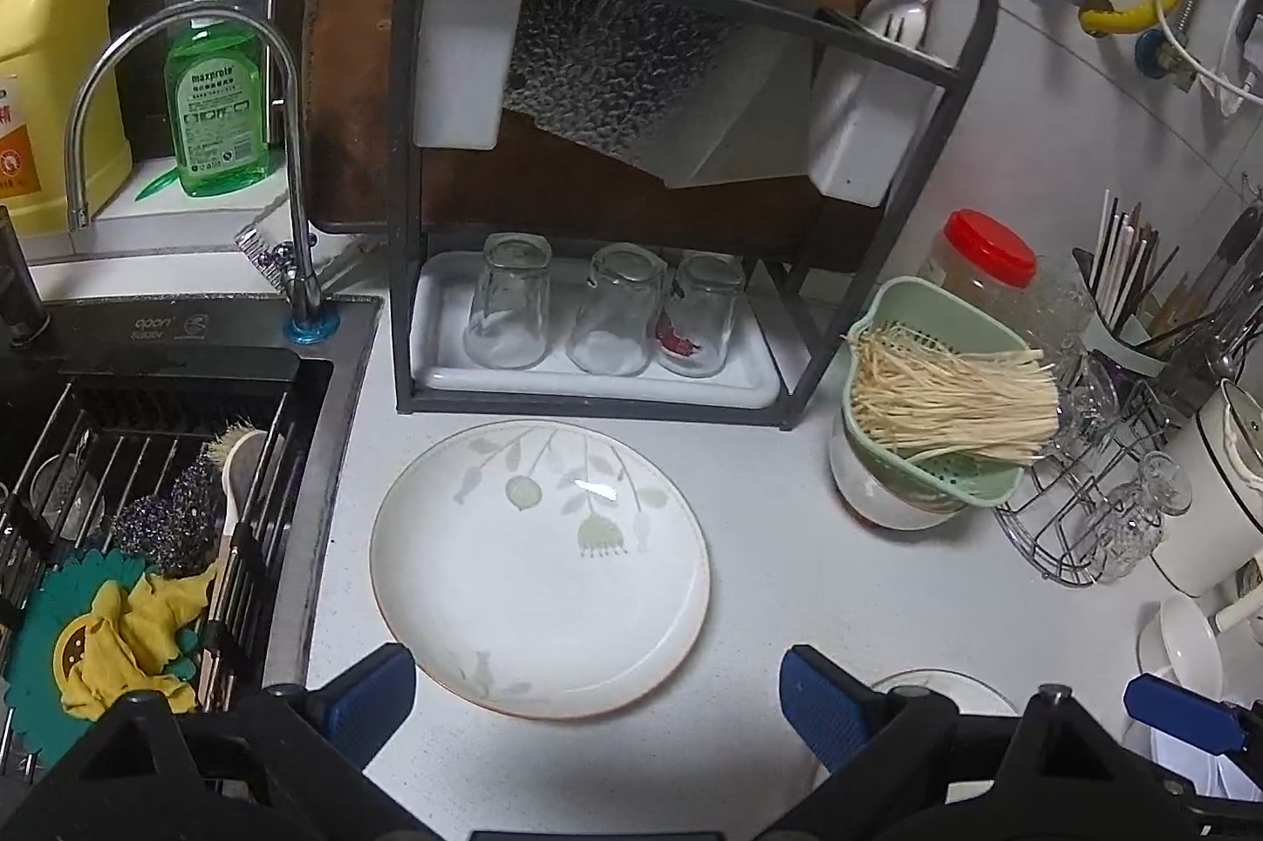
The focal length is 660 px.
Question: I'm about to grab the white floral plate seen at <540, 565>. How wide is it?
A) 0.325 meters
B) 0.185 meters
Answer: B

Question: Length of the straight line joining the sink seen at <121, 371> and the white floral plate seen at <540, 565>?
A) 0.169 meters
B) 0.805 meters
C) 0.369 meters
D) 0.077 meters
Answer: C

